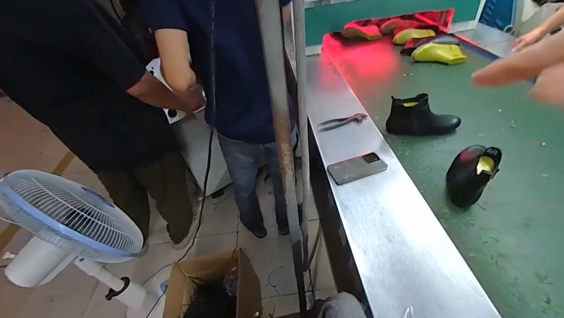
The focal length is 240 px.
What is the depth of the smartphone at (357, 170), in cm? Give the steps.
Edges: (330, 176), (382, 159)
True size across the line of sight ≈ 17.0 cm
Size in pixels = √((382 - 330)² + (176 - 159)²) = 55 px
Distance = focal length · true size / size in pixels = 240 · 17.0 / 55 = 74.2 cm
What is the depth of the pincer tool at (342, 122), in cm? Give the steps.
Edges: (317, 128), (367, 115)
True size across the line of sight ≈ 19.9 cm
Size in pixels = √((367 - 317)² + (128 - 115)²) = 52 px
Distance = focal length · true size / size in pixels = 240 · 19.9 / 52 = 91.8 cm
